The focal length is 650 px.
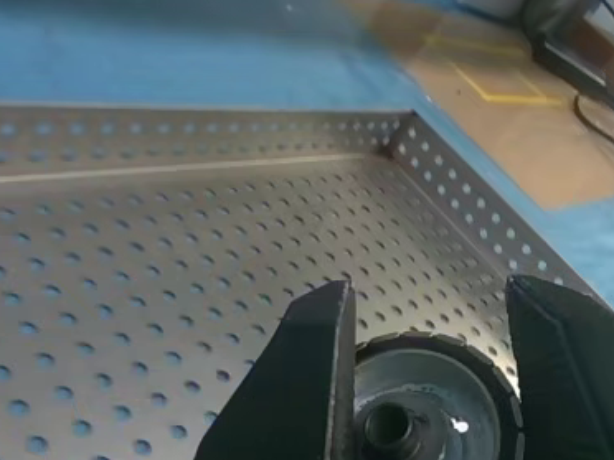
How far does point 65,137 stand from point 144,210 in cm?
4.8

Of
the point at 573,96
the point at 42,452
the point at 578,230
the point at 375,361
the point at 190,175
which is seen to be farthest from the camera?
the point at 573,96

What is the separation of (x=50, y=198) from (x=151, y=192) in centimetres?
5.0

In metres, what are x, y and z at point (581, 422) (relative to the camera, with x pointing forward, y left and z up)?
(0.064, -0.028, -0.020)

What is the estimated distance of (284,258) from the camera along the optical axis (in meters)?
0.341

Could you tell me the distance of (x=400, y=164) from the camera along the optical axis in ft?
1.543

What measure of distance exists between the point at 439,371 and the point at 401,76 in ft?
1.847

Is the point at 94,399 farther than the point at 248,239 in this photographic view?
No

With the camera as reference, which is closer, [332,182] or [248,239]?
[248,239]

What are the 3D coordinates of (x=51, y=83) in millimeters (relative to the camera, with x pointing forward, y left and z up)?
(358, 136, 79)

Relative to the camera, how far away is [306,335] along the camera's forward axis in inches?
2.99

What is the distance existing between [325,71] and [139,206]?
10.61 inches

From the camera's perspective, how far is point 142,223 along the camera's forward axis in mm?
313

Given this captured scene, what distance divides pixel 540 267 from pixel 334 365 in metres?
0.374

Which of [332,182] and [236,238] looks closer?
[236,238]

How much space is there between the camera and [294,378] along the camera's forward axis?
0.230 feet

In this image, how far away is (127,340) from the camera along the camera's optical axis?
0.260m

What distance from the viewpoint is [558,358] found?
2.78 inches

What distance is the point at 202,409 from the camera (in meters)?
0.249

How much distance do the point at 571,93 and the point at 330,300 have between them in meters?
0.929

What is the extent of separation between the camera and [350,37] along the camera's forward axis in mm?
635

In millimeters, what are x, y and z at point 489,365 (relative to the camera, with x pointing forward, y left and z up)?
(89, -26, -19)

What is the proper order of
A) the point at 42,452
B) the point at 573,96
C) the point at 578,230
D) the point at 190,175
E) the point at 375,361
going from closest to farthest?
the point at 375,361, the point at 42,452, the point at 190,175, the point at 578,230, the point at 573,96
